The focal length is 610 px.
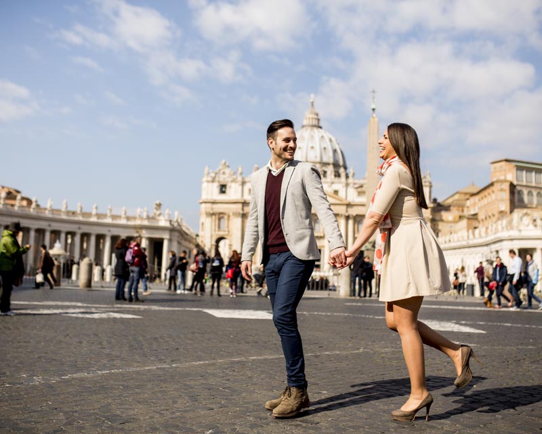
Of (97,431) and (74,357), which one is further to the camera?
(74,357)

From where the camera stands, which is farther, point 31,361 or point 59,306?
point 59,306

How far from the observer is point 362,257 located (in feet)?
67.4

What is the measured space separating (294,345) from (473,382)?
164 centimetres

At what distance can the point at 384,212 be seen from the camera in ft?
10.9

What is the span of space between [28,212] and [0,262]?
2134 inches

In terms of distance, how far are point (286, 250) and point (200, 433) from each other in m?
1.17

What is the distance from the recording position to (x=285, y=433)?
2.97m

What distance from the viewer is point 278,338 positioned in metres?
6.74

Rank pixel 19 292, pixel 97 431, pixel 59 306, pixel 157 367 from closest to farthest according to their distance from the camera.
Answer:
pixel 97 431, pixel 157 367, pixel 59 306, pixel 19 292

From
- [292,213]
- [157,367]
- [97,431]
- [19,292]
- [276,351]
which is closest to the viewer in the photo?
[97,431]

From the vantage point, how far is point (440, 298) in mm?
24906

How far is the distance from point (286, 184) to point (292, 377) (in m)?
1.11

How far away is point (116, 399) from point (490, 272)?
58.2 ft

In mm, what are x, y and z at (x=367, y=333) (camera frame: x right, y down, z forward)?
(1225, 1475, 7793)

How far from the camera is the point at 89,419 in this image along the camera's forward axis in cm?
316

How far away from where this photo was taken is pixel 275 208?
3709 mm

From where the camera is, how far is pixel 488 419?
10.8 feet

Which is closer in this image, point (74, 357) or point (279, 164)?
point (279, 164)

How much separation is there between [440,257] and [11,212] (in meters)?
58.7

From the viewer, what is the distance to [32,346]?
18.8 ft

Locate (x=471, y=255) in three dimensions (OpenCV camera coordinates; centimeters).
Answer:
(1552, 301, 4744)

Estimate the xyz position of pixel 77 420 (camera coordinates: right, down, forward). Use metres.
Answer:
(-0.99, 1.04, 3.13)
